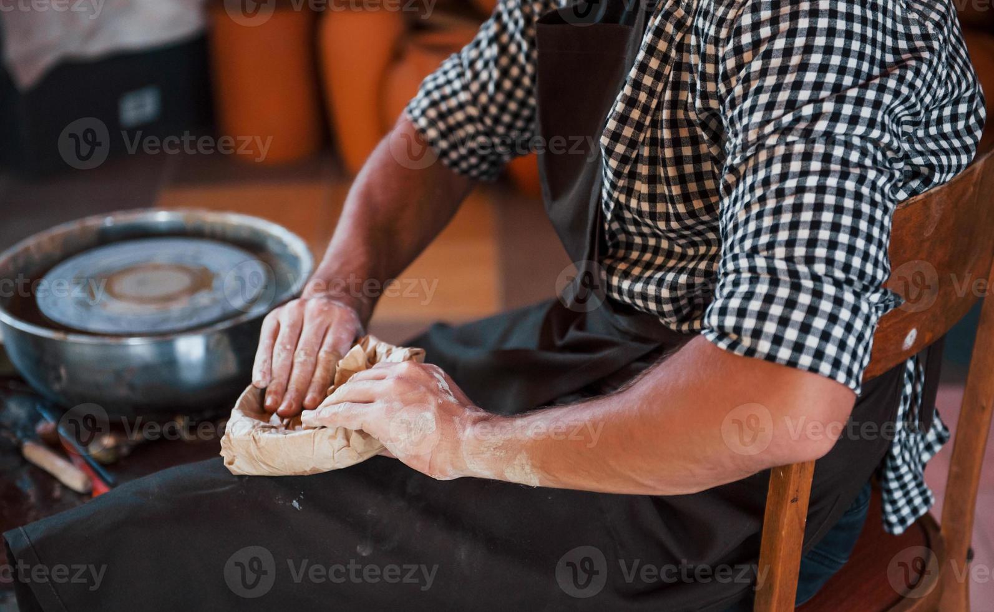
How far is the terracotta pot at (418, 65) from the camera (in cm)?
282.2
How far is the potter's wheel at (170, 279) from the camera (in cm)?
121.7
